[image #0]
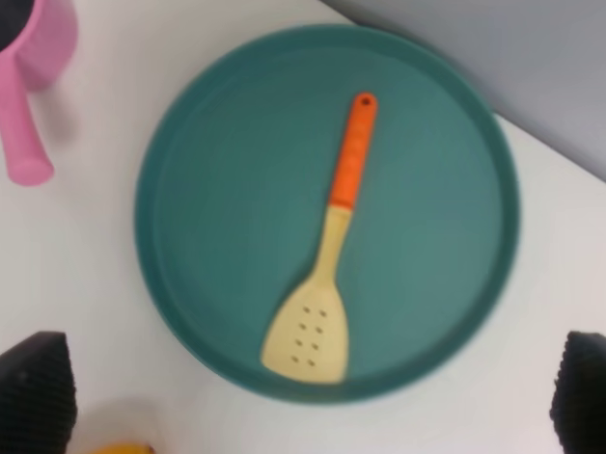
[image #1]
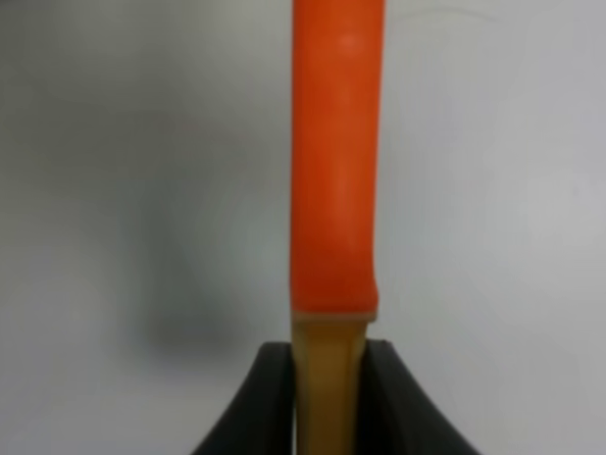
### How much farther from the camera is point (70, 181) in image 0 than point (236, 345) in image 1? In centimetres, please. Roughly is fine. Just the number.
13

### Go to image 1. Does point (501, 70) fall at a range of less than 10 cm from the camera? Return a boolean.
False

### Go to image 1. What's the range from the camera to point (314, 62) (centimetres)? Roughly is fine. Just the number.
9

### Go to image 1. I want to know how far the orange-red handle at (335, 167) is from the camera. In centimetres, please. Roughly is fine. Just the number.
9

